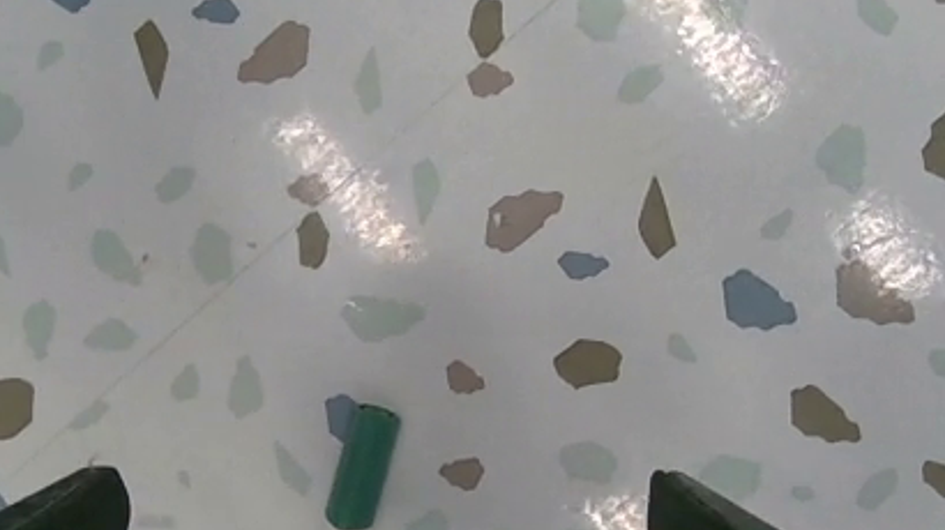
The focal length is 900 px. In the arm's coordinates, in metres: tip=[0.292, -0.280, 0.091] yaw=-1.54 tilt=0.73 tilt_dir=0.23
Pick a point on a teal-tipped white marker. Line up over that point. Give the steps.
Teal-tipped white marker: at (356, 494)
Where the gripper would land: (452, 402)
Offset right in the picture ≈ -0.023 m
Offset up in the picture ≈ -0.023 m
Picture right, in the arm's axes = (cos(yaw), sin(yaw)) = (cos(-1.54), sin(-1.54)) = (0.031, -1.000)
Picture up, in the arm's axes = (-sin(yaw), cos(yaw)) = (1.000, 0.031)
Move = offset right × picture right + offset up × picture up = -0.023 × (0.031, -1.000) + (-0.023) × (1.000, 0.031) = (-0.024, 0.022) m
Target = tip + move = (0.292, -0.280) + (-0.024, 0.022) = (0.268, -0.258) m
Distance to move = √((-0.024)² + 0.022²) = 0.033 m
Lined up before moving (within 0.02 m)? 0.033 ≥ 0.02, so no
